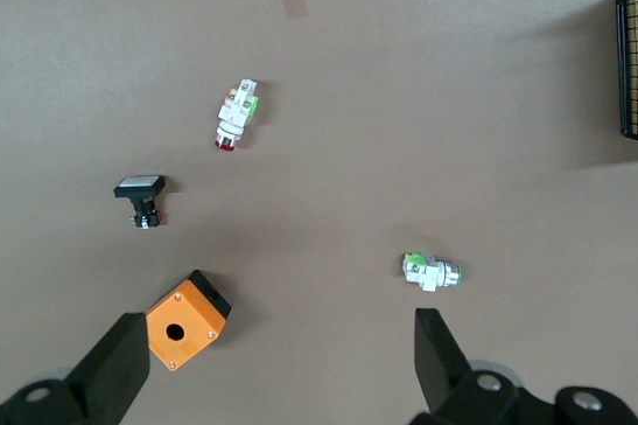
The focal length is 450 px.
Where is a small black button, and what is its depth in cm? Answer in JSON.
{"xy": [142, 196], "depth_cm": 52.4}
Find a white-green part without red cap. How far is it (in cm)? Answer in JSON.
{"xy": [432, 271], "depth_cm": 51.1}
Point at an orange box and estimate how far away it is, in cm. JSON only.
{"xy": [186, 322], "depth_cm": 51.5}
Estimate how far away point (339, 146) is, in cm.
53.0
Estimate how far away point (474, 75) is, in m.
0.505
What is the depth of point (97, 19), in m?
0.526
